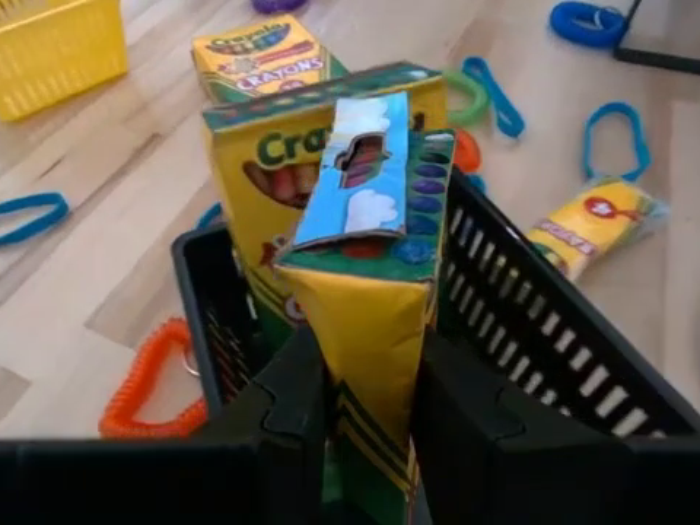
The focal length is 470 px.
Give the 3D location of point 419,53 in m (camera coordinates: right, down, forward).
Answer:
(0.049, -0.149, 0.339)

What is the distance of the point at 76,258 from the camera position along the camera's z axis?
22.3 centimetres

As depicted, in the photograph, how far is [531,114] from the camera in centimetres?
29.6

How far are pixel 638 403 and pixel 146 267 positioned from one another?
20.0 cm

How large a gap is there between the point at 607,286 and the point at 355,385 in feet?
0.58

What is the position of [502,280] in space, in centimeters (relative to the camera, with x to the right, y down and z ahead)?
(5.3, 0.6, 17.0)

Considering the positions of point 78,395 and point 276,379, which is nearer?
point 276,379

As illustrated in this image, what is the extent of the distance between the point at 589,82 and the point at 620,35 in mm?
59

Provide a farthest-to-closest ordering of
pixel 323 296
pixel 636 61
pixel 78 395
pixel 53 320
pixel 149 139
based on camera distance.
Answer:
pixel 636 61 > pixel 149 139 > pixel 53 320 > pixel 78 395 > pixel 323 296

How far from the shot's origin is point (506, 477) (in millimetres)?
58

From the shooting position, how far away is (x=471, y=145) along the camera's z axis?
0.880 ft

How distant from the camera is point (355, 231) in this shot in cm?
7.8

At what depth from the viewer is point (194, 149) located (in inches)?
10.76

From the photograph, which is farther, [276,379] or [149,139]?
[149,139]

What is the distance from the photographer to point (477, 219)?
6.88 inches

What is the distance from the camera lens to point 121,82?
0.32 metres

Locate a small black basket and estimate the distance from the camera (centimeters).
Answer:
(538, 328), 15.8 centimeters

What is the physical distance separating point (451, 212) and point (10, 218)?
0.23m

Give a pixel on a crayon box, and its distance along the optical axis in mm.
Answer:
(355,219), 80 mm
